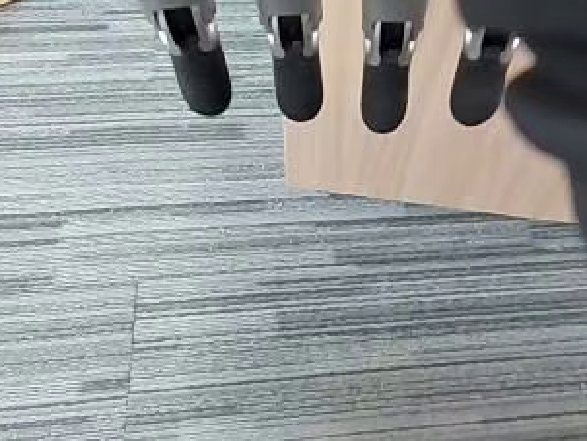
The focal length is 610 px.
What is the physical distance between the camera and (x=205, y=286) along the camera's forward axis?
622mm

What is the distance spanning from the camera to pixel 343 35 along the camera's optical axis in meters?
0.460

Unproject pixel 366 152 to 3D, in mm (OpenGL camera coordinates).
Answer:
(68, 63, -572)

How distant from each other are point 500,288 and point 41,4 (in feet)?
2.381

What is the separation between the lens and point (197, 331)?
594 mm

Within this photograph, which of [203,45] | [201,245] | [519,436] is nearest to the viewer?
[203,45]

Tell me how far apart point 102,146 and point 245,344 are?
0.312m

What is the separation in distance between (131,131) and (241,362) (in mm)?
331

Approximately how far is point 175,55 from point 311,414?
1.483ft

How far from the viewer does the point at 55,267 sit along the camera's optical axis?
25.13 inches

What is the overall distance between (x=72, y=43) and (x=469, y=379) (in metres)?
0.661

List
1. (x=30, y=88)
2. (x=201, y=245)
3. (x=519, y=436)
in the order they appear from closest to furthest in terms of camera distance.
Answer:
(x=519, y=436), (x=201, y=245), (x=30, y=88)

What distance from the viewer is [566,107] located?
6.3cm

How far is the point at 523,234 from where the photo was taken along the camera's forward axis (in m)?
0.650

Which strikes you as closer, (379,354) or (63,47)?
(379,354)

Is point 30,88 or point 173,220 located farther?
point 30,88

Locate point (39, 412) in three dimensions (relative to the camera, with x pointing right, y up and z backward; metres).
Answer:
(-0.232, -0.177, -0.555)

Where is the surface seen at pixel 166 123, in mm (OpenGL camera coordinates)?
(-157, 118, -753)

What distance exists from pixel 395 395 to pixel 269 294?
0.525 ft

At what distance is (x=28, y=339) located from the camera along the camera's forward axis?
1.952 ft

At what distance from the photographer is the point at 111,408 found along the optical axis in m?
0.556

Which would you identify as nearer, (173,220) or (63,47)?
(173,220)

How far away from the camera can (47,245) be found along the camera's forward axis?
654 mm
